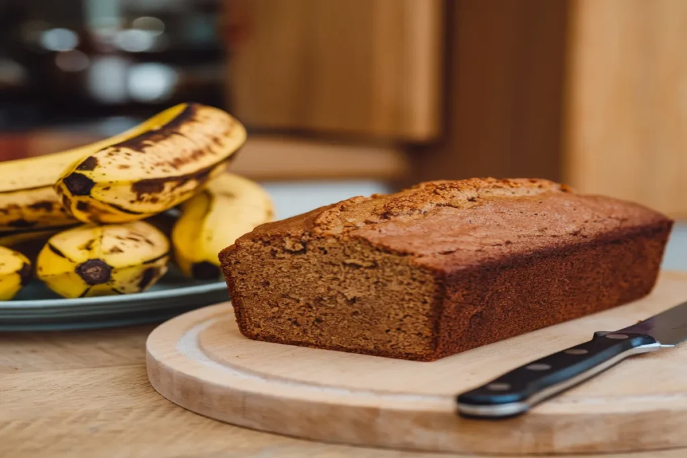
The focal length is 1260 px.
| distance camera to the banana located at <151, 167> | 71.0 centimeters |
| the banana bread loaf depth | 60.9 centimeters |
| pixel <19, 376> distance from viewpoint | 63.7 centimeters |
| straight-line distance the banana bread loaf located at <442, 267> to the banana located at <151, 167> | 19.3 centimeters |
